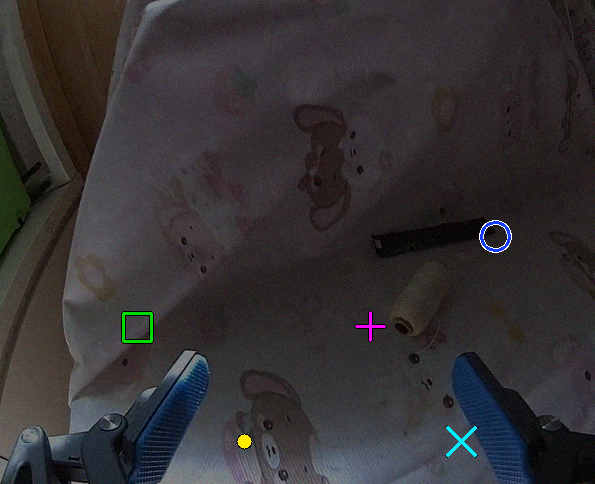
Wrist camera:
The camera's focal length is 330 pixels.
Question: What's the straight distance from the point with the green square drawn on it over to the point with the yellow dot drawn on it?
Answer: 100 millimetres

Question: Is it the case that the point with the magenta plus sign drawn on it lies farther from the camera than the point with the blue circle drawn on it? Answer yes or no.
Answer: no

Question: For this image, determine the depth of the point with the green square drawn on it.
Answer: 190 millimetres

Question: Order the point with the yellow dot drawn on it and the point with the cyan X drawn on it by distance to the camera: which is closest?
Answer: the point with the cyan X drawn on it

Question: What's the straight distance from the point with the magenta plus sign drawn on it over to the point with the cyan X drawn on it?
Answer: 90 millimetres

